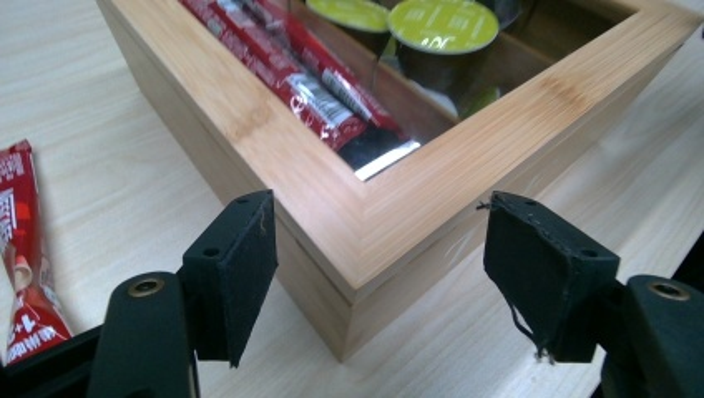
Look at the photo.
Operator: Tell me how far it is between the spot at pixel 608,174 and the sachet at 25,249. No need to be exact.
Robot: 13 inches.
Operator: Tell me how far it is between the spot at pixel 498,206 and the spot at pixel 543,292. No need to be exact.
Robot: 1 inch.
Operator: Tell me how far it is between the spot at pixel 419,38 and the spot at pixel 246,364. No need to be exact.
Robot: 7 inches.
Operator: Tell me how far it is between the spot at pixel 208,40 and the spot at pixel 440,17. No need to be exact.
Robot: 4 inches.
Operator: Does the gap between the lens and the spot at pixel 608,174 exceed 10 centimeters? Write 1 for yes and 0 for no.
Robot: 1
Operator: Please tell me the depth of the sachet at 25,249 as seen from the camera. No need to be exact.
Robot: 6 inches.
